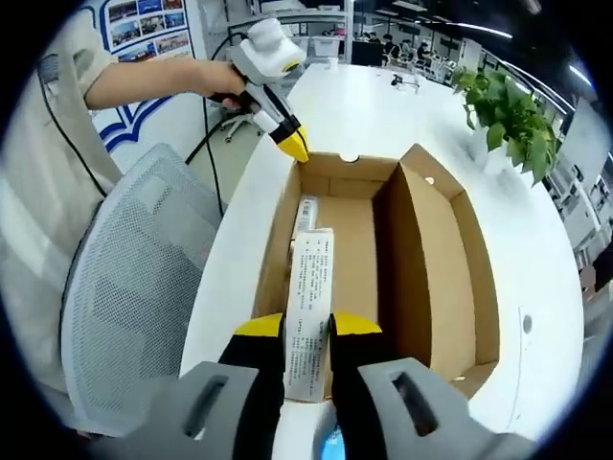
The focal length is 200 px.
### Let me know the depth of the open brown cardboard shoe box at (431, 249).
19.2 centimetres

### depth from camera for the long white printed packet at (309, 278)
12.5 centimetres

### How far is the spot at pixel (396, 102) from me, looking through this camera?
63.7 centimetres

### What's the depth of the spot at pixel (434, 355) in this frame?
12.5 centimetres

### Distance of the spot at pixel (323, 236) from the lens?
13.8 centimetres

### What distance is the spot at pixel (319, 193) from the camera at?
33.3 centimetres

